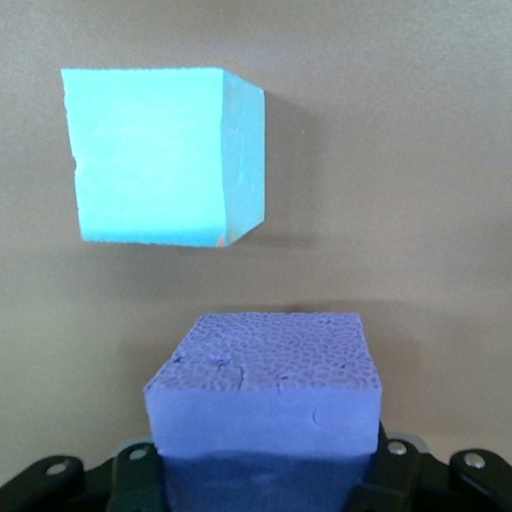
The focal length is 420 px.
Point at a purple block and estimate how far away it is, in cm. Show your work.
Location: (259, 393)
Endpoints: (148, 411), (379, 411)
Size in the image = 379 - 148 = 231 px
True size ≈ 6.1 cm
Distance from the camera = focal length · true size / size in the image = 420 · 6.1 / 231 = 11.1 cm
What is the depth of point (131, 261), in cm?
20.7
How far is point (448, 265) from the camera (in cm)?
19.8
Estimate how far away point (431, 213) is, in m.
0.193
